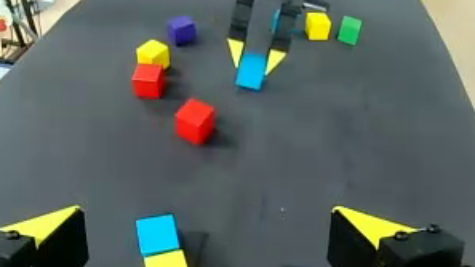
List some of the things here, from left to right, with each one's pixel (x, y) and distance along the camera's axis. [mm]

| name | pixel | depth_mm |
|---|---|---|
| red cube | [149, 80] | 378 |
| yellow cube | [154, 51] | 416 |
| purple cube | [181, 31] | 463 |
| red cube | [195, 119] | 334 |
| yellow cube | [317, 24] | 486 |
| green cube | [349, 27] | 483 |

